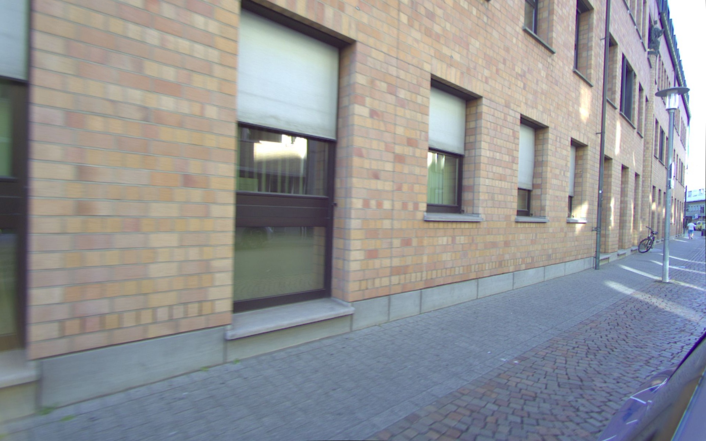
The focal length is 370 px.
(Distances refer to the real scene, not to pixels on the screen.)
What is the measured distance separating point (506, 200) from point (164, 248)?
609 centimetres

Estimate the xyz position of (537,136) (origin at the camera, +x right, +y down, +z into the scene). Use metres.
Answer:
(4.46, -1.82, 8.61)

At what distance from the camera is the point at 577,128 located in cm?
951

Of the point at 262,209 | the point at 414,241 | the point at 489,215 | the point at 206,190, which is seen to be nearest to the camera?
the point at 206,190

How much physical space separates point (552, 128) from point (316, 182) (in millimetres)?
6488

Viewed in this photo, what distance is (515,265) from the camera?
7.41m

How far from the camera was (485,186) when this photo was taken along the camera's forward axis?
21.6 ft

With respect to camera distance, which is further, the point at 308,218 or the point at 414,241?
the point at 414,241

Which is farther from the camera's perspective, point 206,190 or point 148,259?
point 206,190

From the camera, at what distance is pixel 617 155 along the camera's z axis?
12.6 meters

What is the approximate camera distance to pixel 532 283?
7986 mm

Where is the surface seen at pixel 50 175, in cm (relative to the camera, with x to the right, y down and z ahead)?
(-215, -28, 263)

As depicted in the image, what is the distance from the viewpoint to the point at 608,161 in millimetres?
12560

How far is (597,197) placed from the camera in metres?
10.9

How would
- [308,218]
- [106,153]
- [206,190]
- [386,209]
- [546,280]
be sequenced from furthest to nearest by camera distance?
[546,280] → [386,209] → [308,218] → [206,190] → [106,153]

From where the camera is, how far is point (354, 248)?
180 inches

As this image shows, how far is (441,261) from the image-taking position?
5760 millimetres

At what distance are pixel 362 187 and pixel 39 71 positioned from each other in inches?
126

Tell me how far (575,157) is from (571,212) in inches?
60.0

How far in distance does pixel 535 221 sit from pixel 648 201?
1528cm

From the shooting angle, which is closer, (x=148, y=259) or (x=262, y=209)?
(x=148, y=259)

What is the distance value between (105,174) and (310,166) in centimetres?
235

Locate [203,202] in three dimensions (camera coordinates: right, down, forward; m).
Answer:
(-1.33, -0.12, 3.35)
